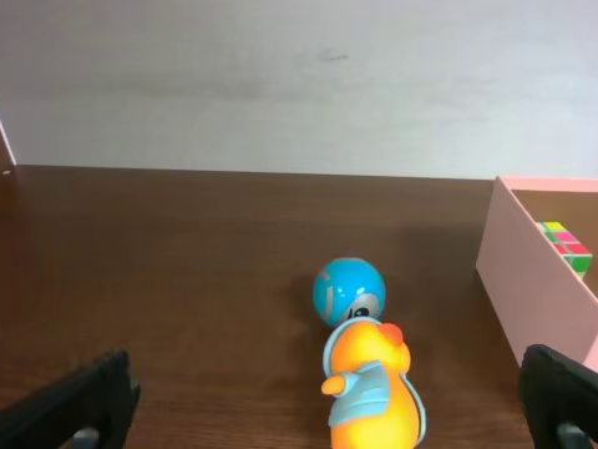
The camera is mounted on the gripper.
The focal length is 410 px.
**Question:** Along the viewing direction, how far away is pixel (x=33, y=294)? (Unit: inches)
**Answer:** 15.9 inches from the camera.

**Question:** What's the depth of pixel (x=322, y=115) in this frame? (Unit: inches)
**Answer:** I'd estimate 23.3 inches.

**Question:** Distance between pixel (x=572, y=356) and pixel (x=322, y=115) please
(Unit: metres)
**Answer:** The distance is about 0.456 metres.

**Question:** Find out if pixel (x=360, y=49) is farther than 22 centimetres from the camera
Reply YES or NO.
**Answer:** YES

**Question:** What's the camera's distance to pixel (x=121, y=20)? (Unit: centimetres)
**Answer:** It's roughly 57.0 centimetres from the lens.

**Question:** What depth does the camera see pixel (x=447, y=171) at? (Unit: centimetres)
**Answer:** I'd estimate 60.7 centimetres.

